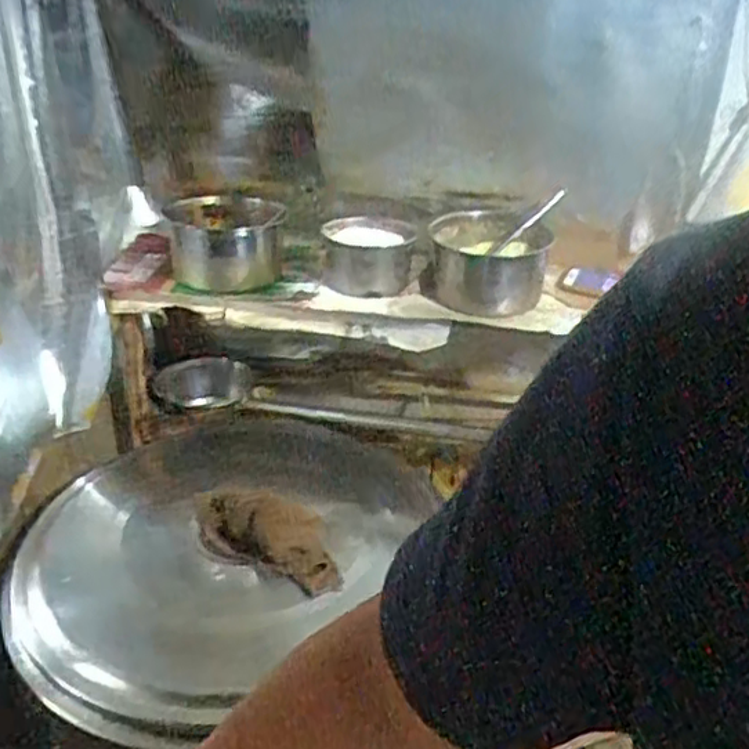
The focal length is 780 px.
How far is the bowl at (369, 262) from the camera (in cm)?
114.0
